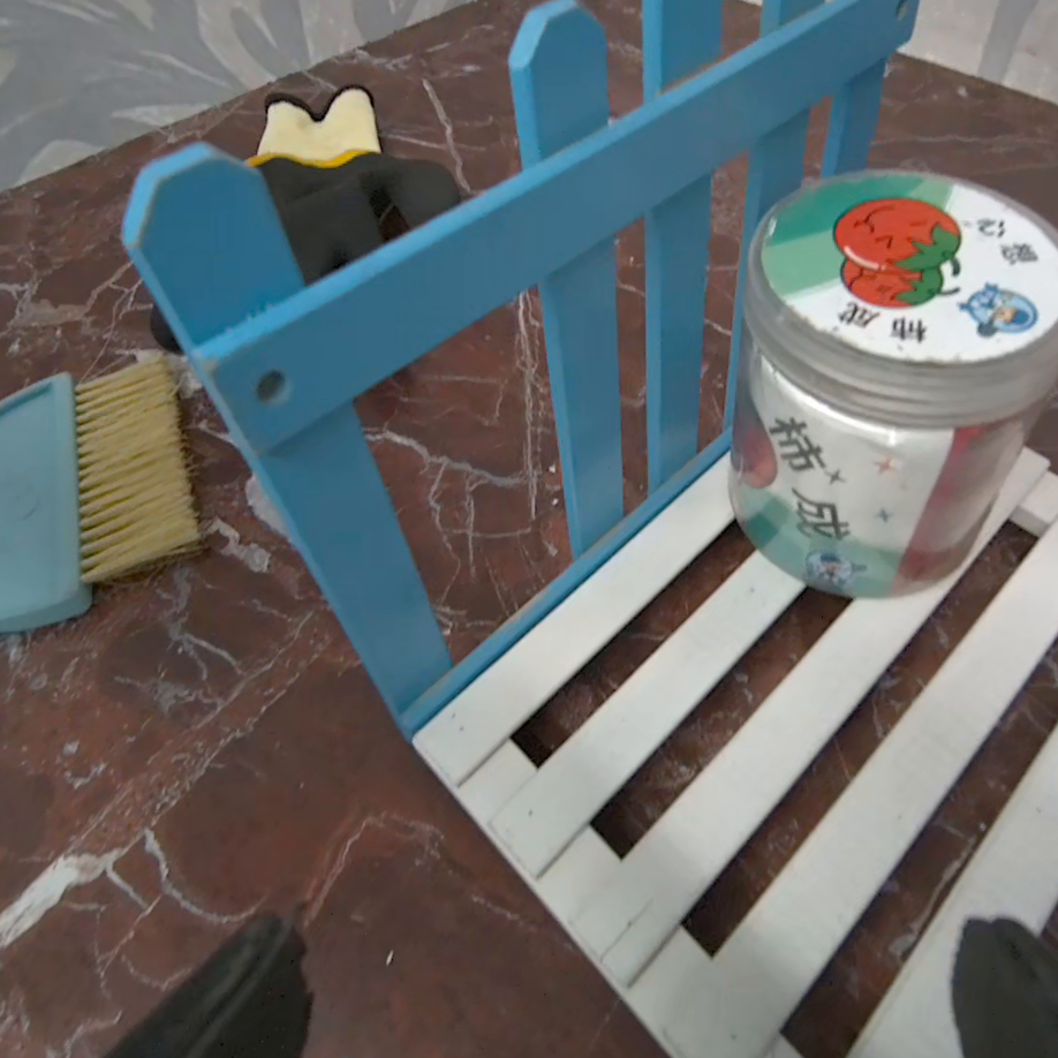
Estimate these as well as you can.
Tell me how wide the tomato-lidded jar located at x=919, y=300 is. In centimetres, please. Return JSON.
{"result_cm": 7.4}

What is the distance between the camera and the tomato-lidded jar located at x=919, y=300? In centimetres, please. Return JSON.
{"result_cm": 18.8}

